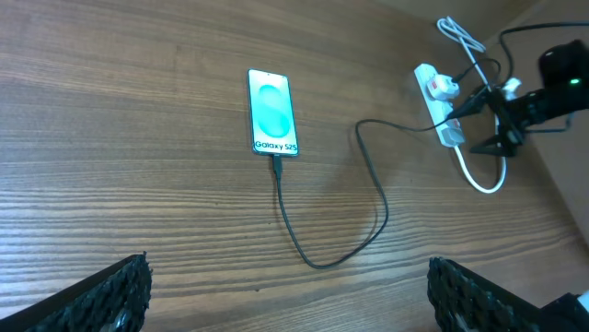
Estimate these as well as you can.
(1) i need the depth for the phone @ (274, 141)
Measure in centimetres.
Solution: 42.8
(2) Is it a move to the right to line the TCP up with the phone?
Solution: No
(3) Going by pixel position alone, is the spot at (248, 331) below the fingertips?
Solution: Yes
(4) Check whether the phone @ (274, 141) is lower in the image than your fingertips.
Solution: No
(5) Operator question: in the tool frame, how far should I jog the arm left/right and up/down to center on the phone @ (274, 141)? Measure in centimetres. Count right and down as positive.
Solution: -2.9, 8.4
